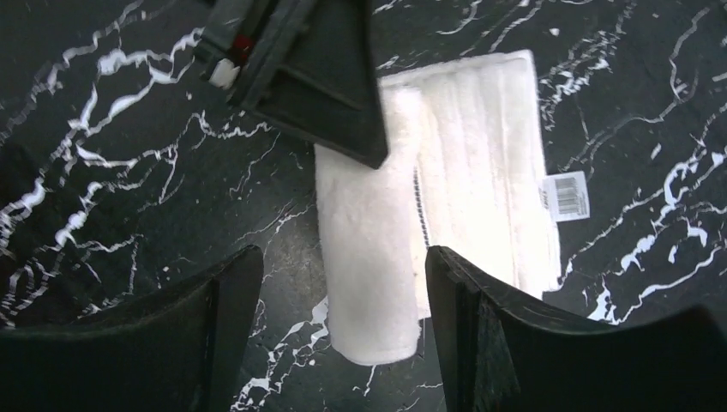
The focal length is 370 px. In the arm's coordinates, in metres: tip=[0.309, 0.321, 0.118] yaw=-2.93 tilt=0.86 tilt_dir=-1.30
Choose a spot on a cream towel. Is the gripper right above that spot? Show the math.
Cream towel: pixel (450, 195)
Spot straight below the gripper: (353, 239)
Error right in the image: about 0.061 m
Error up in the image: about 0.025 m
Image right, in the arm's axes = (cos(yaw), sin(yaw)) = (cos(-2.93), sin(-2.93)) = (-0.978, -0.210)
Image up, in the arm's axes = (-sin(yaw), cos(yaw)) = (0.210, -0.978)
Move = error right * image right + error up * image up = 0.061 * (-0.978, -0.210) + 0.025 * (0.210, -0.978) = (-0.054, -0.037) m
Goal = tip + move = (0.309, 0.321) + (-0.054, -0.037) = (0.255, 0.284) m
Distance to move = sqrt((-0.054)^2 + (-0.037)^2) = 0.065 m
Lined up (within 0.02 m)? 0.065 >= 0.02, so no
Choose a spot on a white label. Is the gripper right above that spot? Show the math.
White label: pixel (564, 193)
Spot straight below the gripper: (353, 239)
Error right in the image: about 0.136 m
Error up in the image: about 0.026 m
Image right, in the arm's axes = (cos(yaw), sin(yaw)) = (cos(-2.93), sin(-2.93)) = (-0.978, -0.210)
Image up, in the arm's axes = (-sin(yaw), cos(yaw)) = (0.210, -0.978)
Move = error right * image right + error up * image up = 0.136 * (-0.978, -0.210) + 0.026 * (0.210, -0.978) = (-0.128, -0.054) m
Goal = tip + move = (0.309, 0.321) + (-0.128, -0.054) = (0.181, 0.267) m
Distance to move = sqrt((-0.128)^2 + (-0.054)^2) = 0.139 m
Lined up (within 0.02 m)? 0.139 >= 0.02, so no
